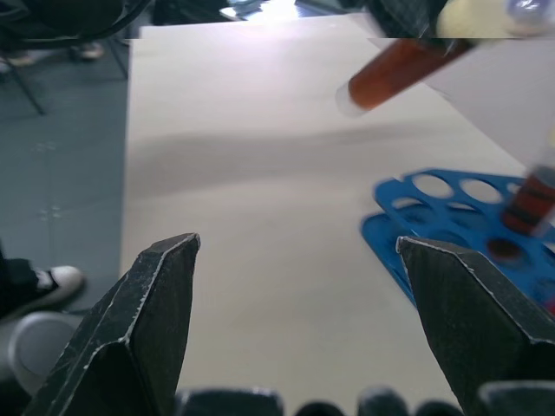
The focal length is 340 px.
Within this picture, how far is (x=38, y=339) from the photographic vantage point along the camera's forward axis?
340 mm

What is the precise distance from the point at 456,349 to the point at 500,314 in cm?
1.7

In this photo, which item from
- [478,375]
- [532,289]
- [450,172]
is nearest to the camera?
[478,375]

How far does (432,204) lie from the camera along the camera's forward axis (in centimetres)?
24.1

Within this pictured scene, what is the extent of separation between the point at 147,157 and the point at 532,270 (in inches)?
12.50

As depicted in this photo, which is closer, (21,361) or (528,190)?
(528,190)

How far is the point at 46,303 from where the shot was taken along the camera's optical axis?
36.80 inches

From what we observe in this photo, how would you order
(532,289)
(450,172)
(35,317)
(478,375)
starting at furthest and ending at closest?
1. (35,317)
2. (450,172)
3. (532,289)
4. (478,375)

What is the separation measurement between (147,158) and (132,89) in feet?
0.479

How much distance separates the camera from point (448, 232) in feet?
0.739

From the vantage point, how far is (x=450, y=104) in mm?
420

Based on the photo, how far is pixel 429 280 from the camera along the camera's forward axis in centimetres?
8.6

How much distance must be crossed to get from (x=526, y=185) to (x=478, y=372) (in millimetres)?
191

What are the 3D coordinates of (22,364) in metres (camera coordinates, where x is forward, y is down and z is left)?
(0.321, 0.149, 0.241)

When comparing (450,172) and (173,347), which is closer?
(173,347)

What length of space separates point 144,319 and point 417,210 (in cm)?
22.4

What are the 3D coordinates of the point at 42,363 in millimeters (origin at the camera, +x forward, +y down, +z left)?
(327, 151, 226)

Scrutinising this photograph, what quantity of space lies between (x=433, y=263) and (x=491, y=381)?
2.8 centimetres

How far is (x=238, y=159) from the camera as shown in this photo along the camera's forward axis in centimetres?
33.1

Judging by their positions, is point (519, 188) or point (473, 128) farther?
point (473, 128)

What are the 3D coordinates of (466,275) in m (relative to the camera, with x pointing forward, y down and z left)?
(0.071, 0.014, -0.040)

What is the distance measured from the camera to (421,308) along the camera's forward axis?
9.0cm

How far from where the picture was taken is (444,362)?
7.9 centimetres
